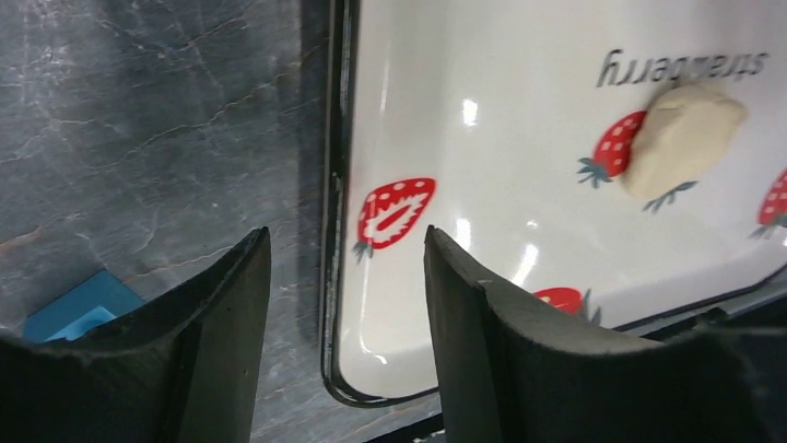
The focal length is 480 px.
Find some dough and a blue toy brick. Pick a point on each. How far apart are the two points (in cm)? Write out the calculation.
Dough: pixel (693, 119), depth ≈ 21.4 cm
Blue toy brick: pixel (101, 300), depth ≈ 15.1 cm
Gap across the image ≈ 24.5 cm
Depth gap = 21.4 − 15.1 = 6.3 cm
Total distance = √(gap across the image² + depth gap²) = √(24.5² + 6.3²) = 25.3 cm
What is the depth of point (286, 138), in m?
0.16
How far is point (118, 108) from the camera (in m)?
0.14
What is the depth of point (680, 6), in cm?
19.6
